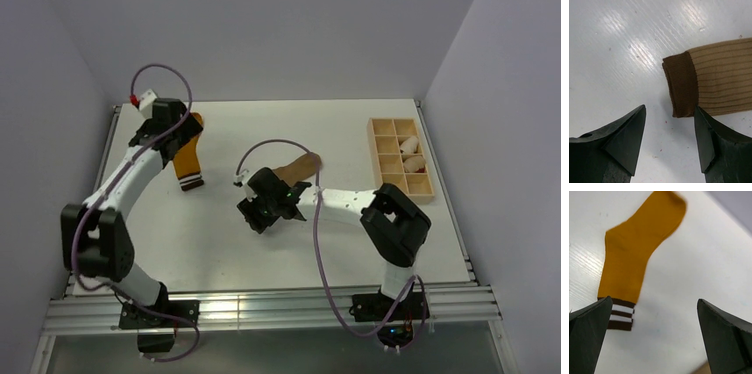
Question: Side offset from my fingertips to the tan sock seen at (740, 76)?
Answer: 7.2 centimeters right

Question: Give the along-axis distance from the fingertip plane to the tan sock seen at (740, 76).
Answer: ~2.8 centimeters

